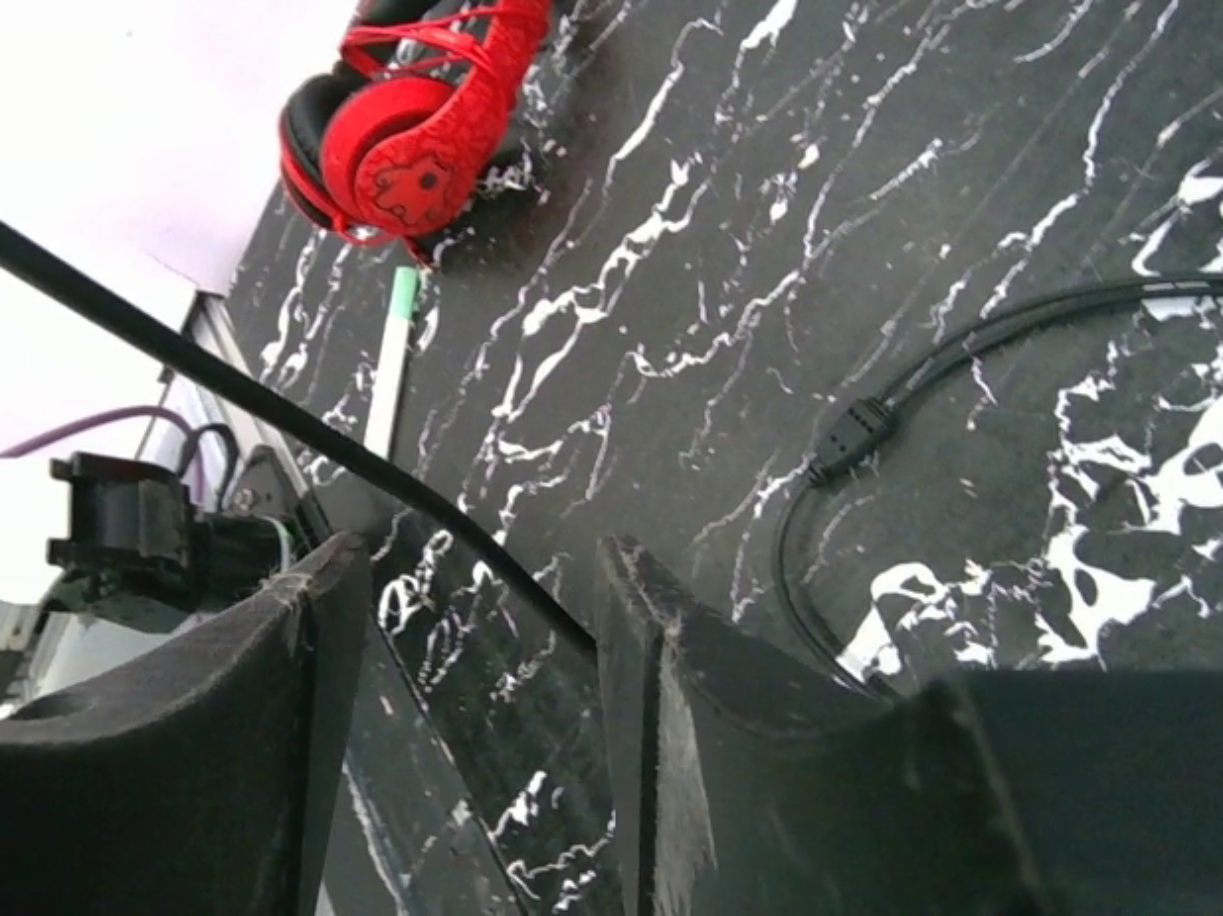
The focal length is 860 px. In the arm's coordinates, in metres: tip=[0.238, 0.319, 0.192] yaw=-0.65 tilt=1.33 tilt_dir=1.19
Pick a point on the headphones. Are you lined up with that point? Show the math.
Headphones: at (388, 133)
Spot straight below the gripper: (916, 630)
Gap right in the picture ≈ -0.183 m
Gap up in the picture ≈ 0.254 m
Picture right, in the arm's axes = (cos(yaw), sin(yaw)) = (cos(-0.65), sin(-0.65)) = (0.796, -0.605)
Picture up, in the arm's axes = (-sin(yaw), cos(yaw)) = (0.605, 0.796)
Move = gap right × picture right + gap up × picture up = -0.183 × (0.796, -0.605) + 0.254 × (0.605, 0.796) = (0.008, 0.313) m
Target = tip + move = (0.238, 0.319) + (0.008, 0.313) = (0.246, 0.632) m
Distance to move = √(0.008² + 0.313²) = 0.313 m
Lined up (within 0.02 m)? 0.313 ≥ 0.02, so no
